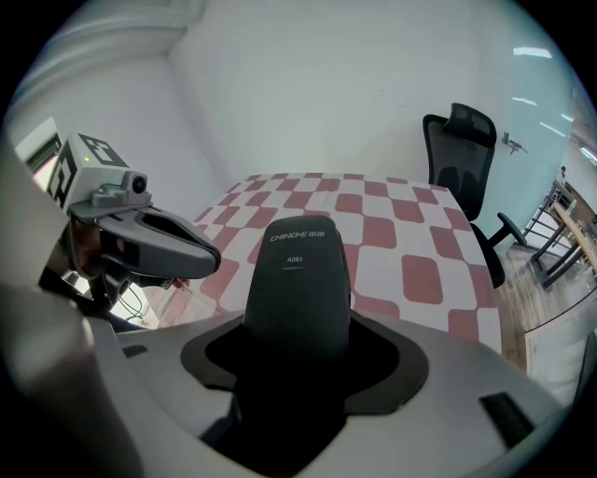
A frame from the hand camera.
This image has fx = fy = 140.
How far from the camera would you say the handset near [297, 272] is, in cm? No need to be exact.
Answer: 9 cm
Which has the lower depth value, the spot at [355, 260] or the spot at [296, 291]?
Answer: the spot at [296, 291]
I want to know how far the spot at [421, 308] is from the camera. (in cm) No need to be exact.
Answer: 15 cm
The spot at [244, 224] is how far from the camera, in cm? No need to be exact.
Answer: 35 cm
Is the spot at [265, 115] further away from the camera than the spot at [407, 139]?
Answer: yes
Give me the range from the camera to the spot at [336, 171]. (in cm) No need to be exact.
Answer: 95 cm
